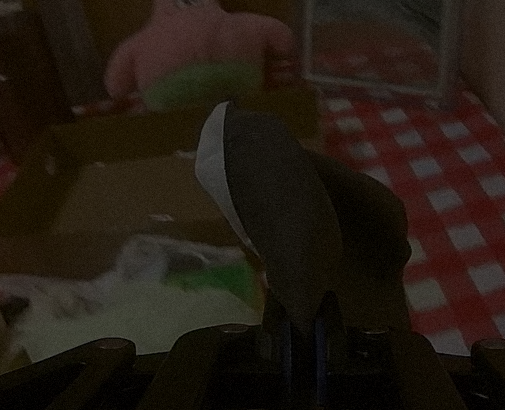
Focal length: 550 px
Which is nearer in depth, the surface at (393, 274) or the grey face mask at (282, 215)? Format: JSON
{"estimate": "grey face mask at (282, 215)"}
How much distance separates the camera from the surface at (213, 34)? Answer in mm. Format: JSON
{"estimate_mm": 652}
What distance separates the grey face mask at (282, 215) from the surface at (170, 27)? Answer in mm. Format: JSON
{"estimate_mm": 601}
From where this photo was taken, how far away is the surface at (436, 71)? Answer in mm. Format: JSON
{"estimate_mm": 604}
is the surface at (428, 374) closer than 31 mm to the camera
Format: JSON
{"estimate": false}
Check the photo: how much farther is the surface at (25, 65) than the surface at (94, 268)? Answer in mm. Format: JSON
{"estimate_mm": 163}
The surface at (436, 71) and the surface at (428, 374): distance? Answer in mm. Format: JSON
{"estimate_mm": 585}
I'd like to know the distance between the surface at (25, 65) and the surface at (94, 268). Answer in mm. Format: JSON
{"estimate_mm": 319}
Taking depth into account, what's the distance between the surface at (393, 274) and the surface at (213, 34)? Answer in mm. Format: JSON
{"estimate_mm": 566}
